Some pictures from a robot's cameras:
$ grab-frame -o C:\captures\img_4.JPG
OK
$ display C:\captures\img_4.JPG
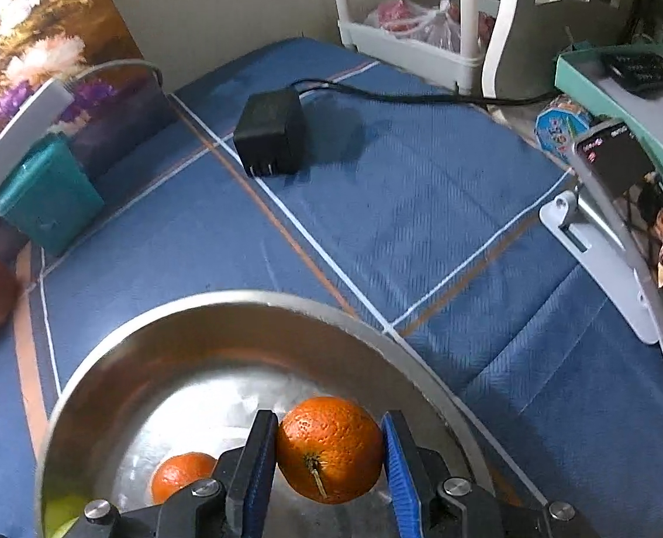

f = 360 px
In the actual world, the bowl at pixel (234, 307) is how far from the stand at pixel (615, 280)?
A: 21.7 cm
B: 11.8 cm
A
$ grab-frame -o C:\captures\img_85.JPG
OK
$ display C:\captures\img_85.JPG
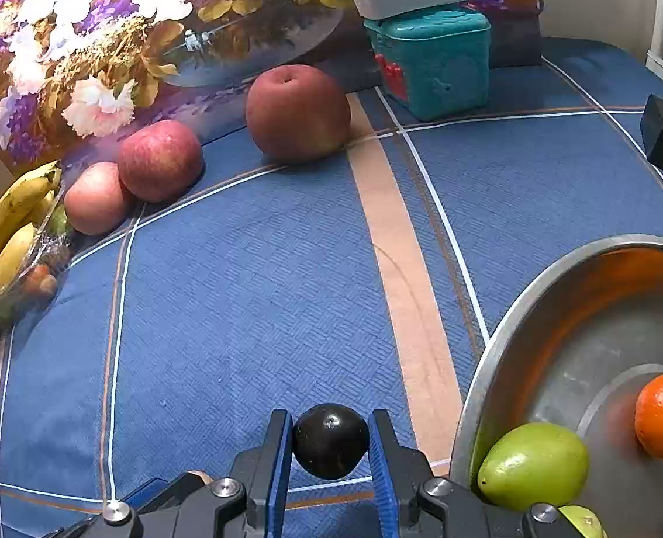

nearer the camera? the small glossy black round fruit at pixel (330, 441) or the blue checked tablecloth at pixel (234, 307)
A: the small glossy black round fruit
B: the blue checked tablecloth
A
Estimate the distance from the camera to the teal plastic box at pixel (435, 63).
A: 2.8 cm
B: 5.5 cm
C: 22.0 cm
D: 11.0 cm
C
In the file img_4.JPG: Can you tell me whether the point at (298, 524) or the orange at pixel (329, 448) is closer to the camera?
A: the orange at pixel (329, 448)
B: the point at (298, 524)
A
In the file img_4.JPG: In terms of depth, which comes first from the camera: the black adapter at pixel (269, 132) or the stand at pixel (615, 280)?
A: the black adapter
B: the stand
B
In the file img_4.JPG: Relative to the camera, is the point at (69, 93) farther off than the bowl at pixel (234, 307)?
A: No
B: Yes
B
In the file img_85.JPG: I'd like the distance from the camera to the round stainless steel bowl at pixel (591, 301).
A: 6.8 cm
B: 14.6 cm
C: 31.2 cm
B
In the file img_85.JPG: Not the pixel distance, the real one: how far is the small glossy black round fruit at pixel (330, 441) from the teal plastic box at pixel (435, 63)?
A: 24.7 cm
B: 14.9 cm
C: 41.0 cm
A
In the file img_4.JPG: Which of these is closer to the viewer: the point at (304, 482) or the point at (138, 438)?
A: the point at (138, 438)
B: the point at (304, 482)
B
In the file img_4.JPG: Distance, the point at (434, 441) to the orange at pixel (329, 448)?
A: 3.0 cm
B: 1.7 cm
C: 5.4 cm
C
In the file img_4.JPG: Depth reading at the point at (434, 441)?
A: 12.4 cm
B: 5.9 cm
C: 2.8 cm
A
